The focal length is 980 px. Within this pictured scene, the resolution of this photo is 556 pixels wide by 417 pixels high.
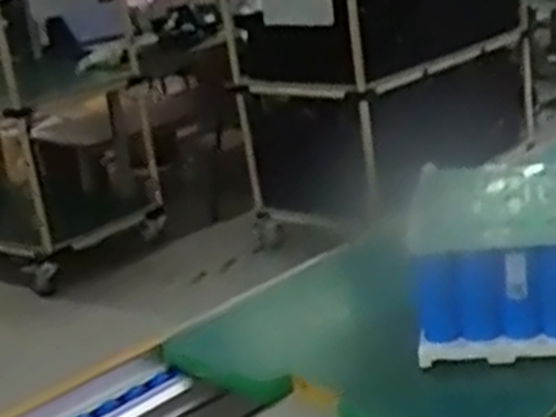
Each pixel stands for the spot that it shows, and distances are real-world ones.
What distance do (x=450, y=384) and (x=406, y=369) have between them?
49 mm

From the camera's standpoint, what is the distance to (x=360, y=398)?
1067mm

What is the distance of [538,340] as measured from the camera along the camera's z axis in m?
0.990

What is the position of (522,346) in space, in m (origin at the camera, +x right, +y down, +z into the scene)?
(0.255, 0.144, 0.992)

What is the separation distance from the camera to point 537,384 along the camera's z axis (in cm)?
100.1

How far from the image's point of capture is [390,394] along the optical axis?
3.404 ft

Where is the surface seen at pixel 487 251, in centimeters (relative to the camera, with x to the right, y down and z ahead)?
(21.3, 4.4, 97.8)

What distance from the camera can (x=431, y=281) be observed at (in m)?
1.000

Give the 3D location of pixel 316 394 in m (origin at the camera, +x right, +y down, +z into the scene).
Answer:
(0.044, 0.208, 1.082)

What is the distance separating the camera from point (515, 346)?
3.259 ft

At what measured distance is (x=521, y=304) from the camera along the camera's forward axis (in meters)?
0.992

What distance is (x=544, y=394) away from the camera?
3.272ft

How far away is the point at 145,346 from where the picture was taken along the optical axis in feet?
4.001

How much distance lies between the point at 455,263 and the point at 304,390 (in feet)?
0.742
